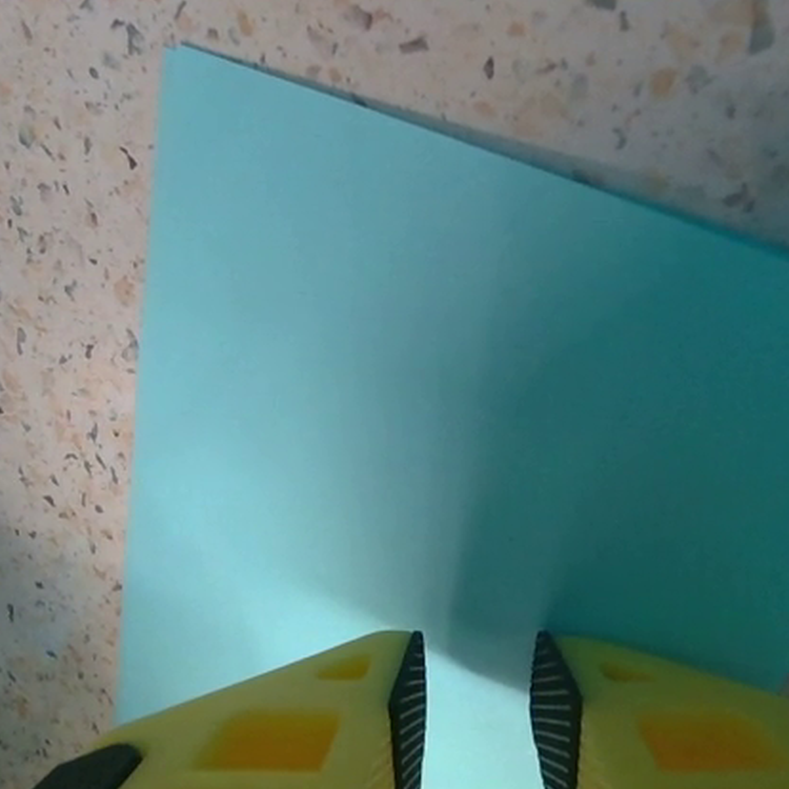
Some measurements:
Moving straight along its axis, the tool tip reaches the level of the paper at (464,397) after 1.0 centimeters.
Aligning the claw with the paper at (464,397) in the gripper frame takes 0.3 centimeters left and 3.3 centimeters up.
